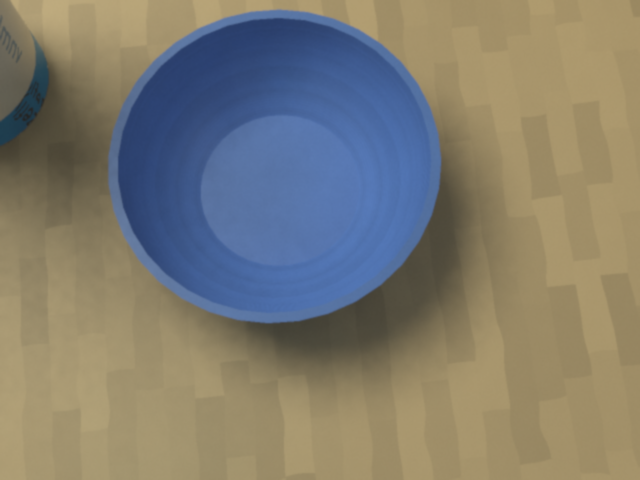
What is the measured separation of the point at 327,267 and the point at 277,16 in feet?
0.271

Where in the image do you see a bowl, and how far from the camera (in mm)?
(274, 166), 317 mm

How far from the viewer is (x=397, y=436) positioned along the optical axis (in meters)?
0.295

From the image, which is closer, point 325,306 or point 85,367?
point 325,306

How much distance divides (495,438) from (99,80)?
0.601ft

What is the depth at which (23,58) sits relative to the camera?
30.1cm

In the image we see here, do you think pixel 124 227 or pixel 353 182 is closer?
pixel 124 227

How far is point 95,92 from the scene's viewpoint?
1.083 ft

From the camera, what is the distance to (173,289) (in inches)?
10.89

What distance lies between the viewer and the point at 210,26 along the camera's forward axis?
30.0 centimetres

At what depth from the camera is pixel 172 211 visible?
306mm

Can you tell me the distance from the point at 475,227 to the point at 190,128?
102 mm

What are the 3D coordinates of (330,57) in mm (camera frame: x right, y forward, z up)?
(3, 309, 61)

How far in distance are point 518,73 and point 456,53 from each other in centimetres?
2.3

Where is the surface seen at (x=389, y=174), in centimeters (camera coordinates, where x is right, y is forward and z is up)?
(2.3, 30.7, 2.2)

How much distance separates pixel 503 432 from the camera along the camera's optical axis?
29.5cm

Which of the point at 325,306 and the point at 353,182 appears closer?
the point at 325,306

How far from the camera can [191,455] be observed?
295 millimetres
